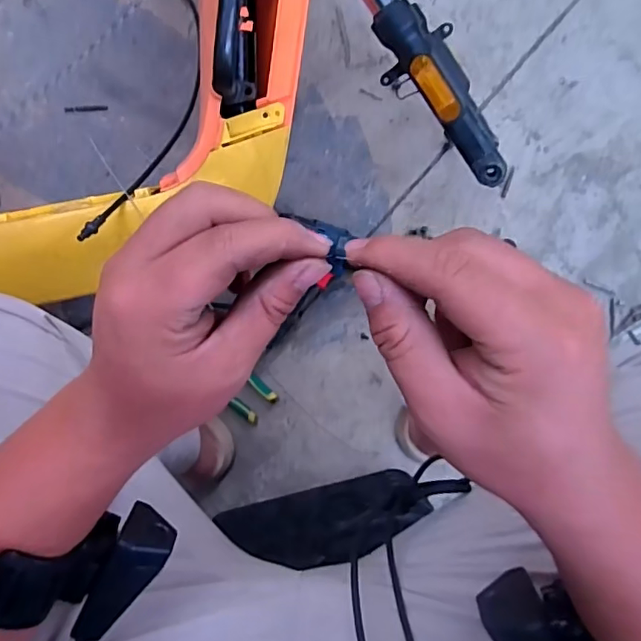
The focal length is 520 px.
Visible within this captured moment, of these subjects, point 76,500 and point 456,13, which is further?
point 456,13

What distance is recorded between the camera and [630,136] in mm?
823

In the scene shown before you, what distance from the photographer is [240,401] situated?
0.794 meters

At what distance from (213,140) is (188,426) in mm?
318

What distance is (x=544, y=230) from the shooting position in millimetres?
825

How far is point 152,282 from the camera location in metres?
0.197

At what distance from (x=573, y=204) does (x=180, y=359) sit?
2.583ft

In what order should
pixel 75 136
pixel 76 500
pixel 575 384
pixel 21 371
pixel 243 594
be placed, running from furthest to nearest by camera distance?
1. pixel 75 136
2. pixel 243 594
3. pixel 21 371
4. pixel 76 500
5. pixel 575 384

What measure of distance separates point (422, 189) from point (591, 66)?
33.0 centimetres

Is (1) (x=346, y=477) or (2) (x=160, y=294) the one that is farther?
(1) (x=346, y=477)

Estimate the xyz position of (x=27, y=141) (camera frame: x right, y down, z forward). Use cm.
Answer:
(-46.2, -28.2, 77.0)

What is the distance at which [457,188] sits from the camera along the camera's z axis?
80.8 cm

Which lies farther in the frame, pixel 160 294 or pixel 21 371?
pixel 21 371

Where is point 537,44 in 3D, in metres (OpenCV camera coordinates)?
(0.336, -0.433, 0.800)

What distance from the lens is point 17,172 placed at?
0.771 m

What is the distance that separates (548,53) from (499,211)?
261mm

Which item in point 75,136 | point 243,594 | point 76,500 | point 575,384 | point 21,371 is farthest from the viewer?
point 75,136

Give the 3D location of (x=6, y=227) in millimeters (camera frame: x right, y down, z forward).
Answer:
(-310, -92, 488)

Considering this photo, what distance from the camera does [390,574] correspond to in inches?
16.01

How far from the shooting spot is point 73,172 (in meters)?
0.768

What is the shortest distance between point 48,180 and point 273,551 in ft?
2.031

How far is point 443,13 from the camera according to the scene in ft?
2.584

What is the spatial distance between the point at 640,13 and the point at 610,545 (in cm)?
91.1
